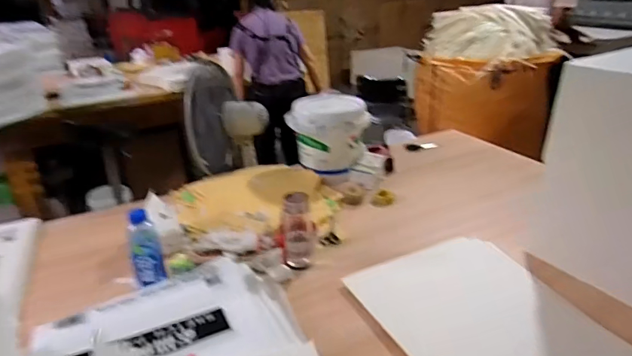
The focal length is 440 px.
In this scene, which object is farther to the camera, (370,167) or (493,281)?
(370,167)

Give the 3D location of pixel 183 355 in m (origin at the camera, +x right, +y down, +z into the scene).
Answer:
(-0.233, 0.311, 0.782)

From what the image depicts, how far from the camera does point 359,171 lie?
1454 millimetres

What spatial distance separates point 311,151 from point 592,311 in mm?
875

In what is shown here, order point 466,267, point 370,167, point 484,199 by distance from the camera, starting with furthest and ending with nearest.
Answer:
point 484,199 → point 370,167 → point 466,267

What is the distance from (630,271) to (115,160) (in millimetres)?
2201

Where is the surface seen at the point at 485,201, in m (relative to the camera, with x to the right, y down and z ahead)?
(0.642, 0.088, 1.692)

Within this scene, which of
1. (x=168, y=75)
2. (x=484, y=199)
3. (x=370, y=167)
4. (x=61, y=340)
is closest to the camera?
(x=61, y=340)

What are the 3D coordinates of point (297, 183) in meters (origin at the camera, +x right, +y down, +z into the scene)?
(-0.062, 0.019, 1.464)

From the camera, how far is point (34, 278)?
1053 mm

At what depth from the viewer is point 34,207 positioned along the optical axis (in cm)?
249.0

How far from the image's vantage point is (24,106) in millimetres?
2225

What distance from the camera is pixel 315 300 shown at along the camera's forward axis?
3.421 feet

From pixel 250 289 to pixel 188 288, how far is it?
0.451ft

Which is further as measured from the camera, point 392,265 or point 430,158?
point 430,158

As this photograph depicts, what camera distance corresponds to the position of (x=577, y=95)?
121.2 centimetres

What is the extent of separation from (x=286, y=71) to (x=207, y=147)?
1109 mm

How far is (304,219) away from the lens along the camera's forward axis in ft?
3.415

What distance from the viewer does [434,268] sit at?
0.990 metres

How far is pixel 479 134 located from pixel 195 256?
1.796 m

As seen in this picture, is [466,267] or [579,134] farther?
[579,134]

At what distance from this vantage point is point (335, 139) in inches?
56.41

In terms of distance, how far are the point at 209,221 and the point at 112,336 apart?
491mm
